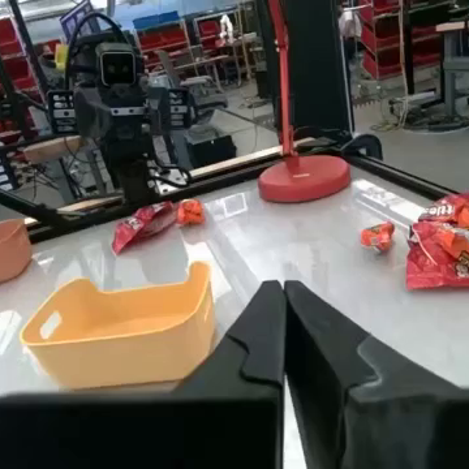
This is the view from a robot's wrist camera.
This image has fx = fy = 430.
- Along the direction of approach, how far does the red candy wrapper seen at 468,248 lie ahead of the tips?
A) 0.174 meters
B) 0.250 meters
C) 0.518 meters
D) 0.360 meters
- B) 0.250 meters
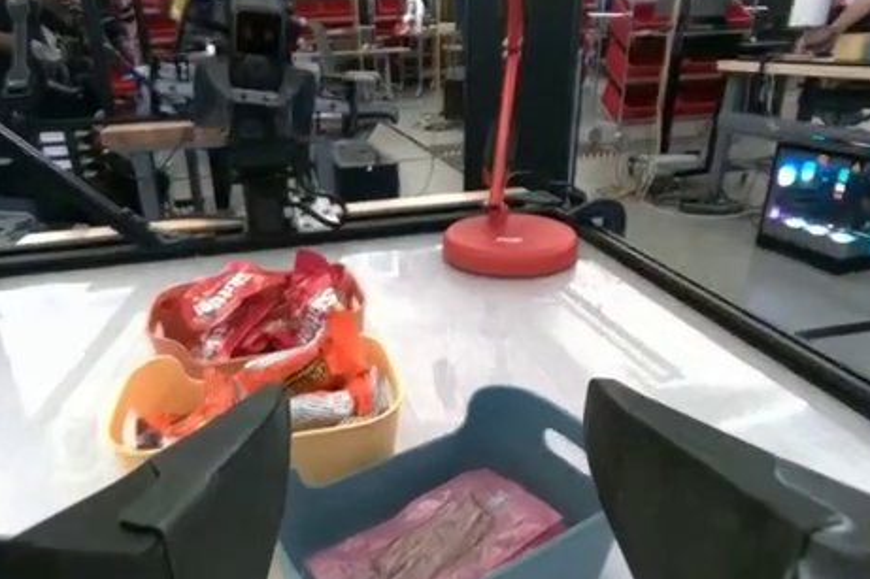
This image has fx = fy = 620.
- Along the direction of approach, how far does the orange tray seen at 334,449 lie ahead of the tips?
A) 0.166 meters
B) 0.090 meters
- A) 0.166 meters
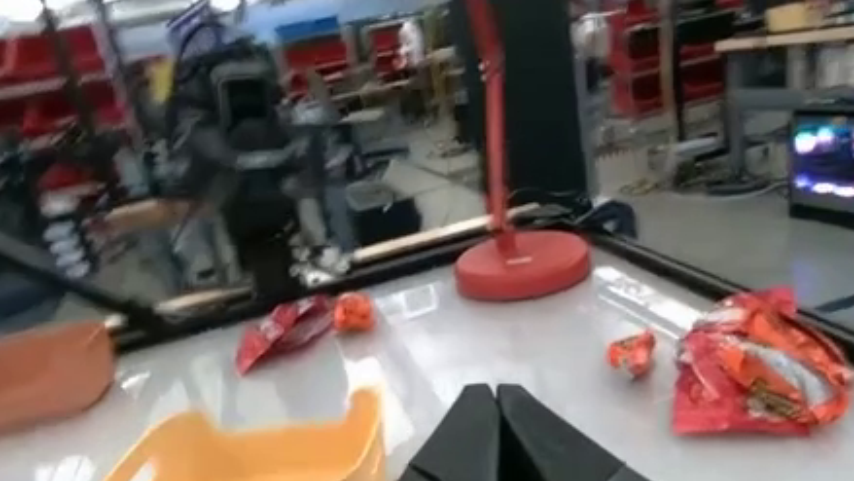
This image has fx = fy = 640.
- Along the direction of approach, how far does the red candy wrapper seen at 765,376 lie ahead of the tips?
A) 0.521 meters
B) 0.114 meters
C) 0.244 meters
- C) 0.244 meters
